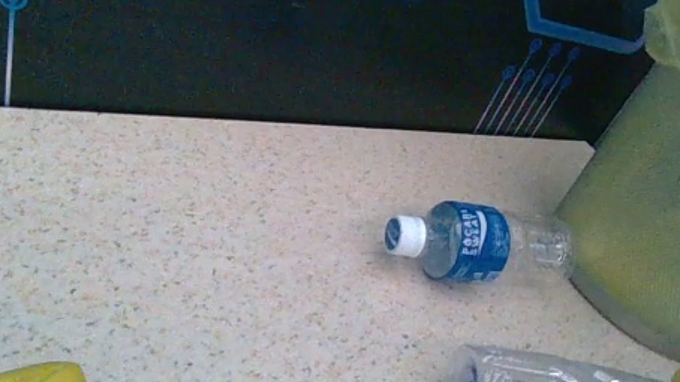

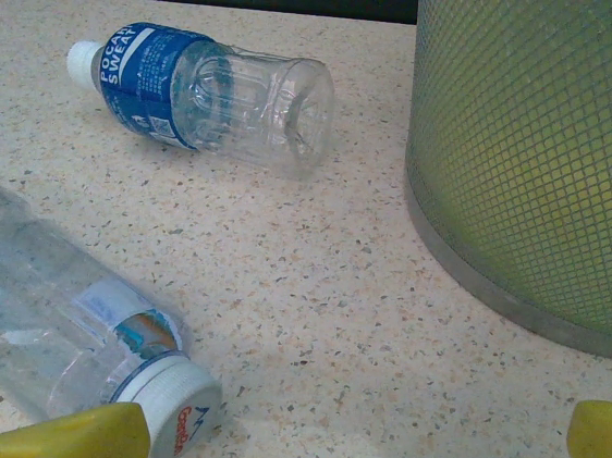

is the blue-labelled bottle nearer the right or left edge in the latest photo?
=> left
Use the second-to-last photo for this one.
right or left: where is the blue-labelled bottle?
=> right
